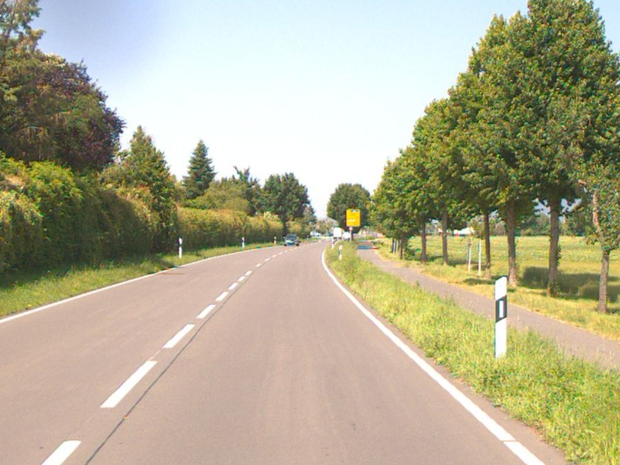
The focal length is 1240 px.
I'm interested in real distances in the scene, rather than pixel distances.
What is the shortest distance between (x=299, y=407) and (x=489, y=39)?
46588 mm

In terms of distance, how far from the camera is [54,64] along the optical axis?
40193 mm

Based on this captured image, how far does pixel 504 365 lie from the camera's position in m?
12.8

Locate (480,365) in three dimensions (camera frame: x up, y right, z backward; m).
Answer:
(-1.37, 1.84, -13.43)

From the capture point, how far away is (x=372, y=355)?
642 inches

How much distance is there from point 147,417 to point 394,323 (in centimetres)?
1177

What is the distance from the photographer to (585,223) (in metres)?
41.4

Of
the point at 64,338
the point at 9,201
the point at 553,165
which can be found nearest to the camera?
the point at 64,338

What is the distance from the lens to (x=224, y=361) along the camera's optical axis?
15.0 m

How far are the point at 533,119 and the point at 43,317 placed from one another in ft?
88.9

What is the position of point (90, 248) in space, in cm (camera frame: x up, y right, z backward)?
(-55, -804, -4530)

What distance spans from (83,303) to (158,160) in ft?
140

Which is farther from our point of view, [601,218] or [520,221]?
[520,221]

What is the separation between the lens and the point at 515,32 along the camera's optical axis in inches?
1853

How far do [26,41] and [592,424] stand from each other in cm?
3851

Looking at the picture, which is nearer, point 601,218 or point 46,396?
point 46,396

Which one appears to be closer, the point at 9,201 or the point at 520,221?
the point at 9,201

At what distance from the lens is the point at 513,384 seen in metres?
11.9

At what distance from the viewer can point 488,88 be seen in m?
53.4

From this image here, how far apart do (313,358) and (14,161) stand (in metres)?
23.7

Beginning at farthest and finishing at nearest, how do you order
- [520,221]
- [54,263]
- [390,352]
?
[520,221]
[54,263]
[390,352]

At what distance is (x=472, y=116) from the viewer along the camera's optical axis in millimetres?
55459

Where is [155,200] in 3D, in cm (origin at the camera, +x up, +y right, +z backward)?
(170, -857, -6845)
